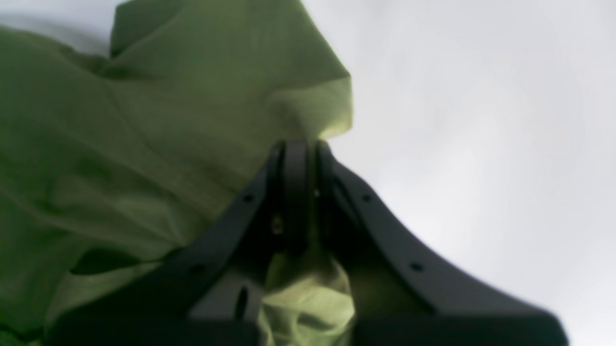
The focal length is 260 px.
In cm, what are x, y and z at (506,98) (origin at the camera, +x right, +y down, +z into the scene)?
(16.8, -6.3, 22.1)

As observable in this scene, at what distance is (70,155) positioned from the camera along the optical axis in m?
0.132

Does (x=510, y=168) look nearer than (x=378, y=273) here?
No

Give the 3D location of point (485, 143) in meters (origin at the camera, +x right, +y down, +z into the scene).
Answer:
(0.149, -0.025, 0.221)

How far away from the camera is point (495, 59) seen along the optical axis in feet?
0.720

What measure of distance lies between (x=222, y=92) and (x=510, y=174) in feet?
0.776

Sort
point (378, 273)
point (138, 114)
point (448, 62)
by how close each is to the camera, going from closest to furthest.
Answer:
point (378, 273)
point (138, 114)
point (448, 62)

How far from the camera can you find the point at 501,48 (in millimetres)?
220

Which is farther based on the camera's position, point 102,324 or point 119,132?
point 119,132

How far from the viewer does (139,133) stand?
0.133 meters

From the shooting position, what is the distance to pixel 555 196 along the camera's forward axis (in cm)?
22.5

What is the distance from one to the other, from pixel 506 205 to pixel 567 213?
0.192 ft

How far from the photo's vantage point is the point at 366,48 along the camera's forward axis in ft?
0.697

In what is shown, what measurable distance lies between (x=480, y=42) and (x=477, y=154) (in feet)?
0.307

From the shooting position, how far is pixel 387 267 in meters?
0.061

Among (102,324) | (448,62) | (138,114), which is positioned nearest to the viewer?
(102,324)

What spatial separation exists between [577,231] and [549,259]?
0.035 m

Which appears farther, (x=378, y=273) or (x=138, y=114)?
(x=138, y=114)

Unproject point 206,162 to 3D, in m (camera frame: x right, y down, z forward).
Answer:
(-0.051, -0.005, 0.132)

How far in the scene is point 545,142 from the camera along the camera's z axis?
22.4 cm

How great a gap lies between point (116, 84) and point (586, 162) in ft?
1.159

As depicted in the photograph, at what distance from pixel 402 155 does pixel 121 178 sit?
0.631ft

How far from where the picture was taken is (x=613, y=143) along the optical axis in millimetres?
224
